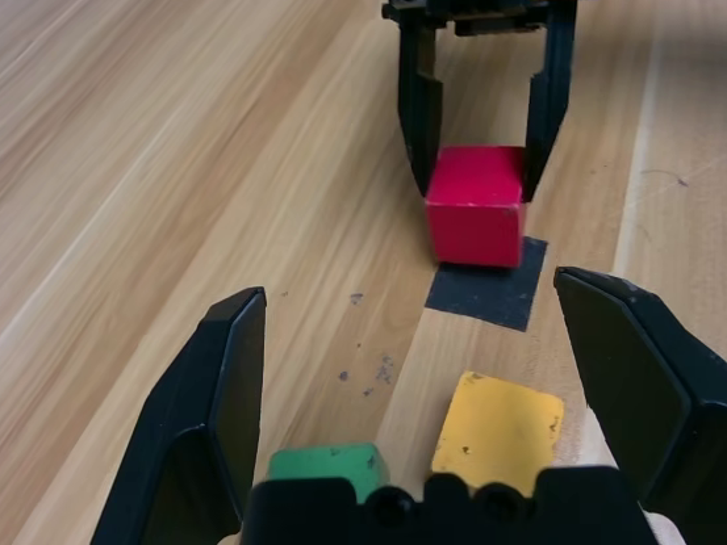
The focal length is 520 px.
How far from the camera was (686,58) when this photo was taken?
315 millimetres

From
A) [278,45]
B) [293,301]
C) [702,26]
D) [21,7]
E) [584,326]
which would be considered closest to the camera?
[584,326]

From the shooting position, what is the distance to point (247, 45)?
15.69 inches

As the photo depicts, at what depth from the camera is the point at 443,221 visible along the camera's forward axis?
9.32 inches

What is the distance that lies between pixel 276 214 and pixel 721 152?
0.243 metres

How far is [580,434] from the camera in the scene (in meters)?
0.215

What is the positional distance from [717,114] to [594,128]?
0.064m

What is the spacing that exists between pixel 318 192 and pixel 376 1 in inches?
7.50

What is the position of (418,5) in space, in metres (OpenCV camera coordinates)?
(0.022, -0.108, 0.210)

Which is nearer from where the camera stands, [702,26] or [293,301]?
[293,301]

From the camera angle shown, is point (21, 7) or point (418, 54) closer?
point (418, 54)

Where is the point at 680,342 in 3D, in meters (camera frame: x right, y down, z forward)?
(0.053, 0.012, 0.087)

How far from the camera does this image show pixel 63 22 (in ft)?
1.461

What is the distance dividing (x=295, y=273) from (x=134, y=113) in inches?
7.89

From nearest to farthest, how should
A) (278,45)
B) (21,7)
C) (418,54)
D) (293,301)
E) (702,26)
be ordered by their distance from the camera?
1. (418,54)
2. (293,301)
3. (702,26)
4. (278,45)
5. (21,7)

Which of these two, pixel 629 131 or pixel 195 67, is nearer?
pixel 629 131

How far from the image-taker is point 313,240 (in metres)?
0.291

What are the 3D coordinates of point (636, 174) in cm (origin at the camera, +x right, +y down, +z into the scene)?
(14.5, -5.2, 27.8)

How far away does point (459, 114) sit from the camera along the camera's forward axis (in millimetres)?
325

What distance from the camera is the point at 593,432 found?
21.4 cm

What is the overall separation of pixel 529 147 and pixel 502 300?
74 mm

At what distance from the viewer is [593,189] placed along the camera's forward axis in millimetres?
278

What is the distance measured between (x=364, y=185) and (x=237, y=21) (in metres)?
0.215
